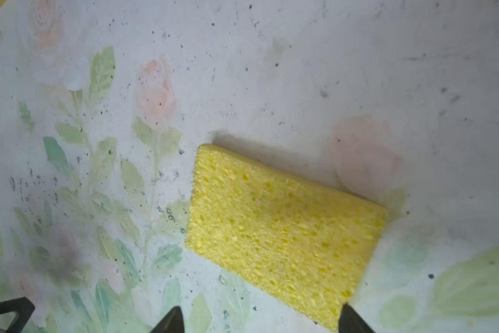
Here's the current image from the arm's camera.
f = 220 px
- width of the yellow sponge @ <294, 234> in scene: 3 inches.
- the yellow sponge @ <294, 234> longest dimension: 5 inches.
- the yellow sponge @ <294, 234> depth value: 5 inches.
